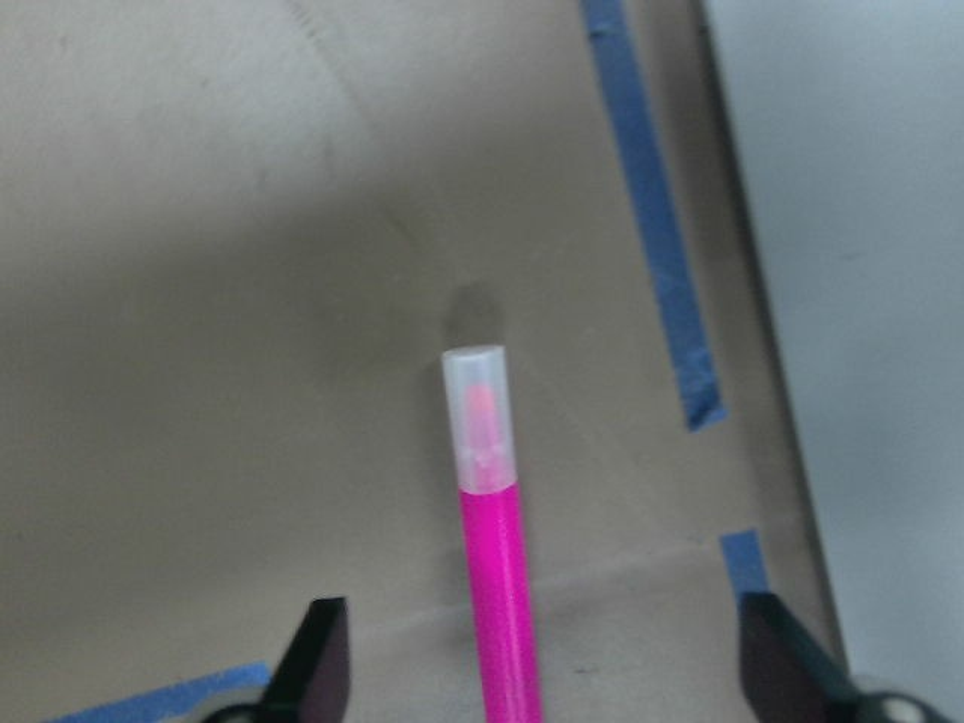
- offset from gripper axis to the pink pen seen at x=497, y=571: 1 cm left / 0 cm up
- gripper advance to level with the pink pen seen at x=497, y=571: 2 cm
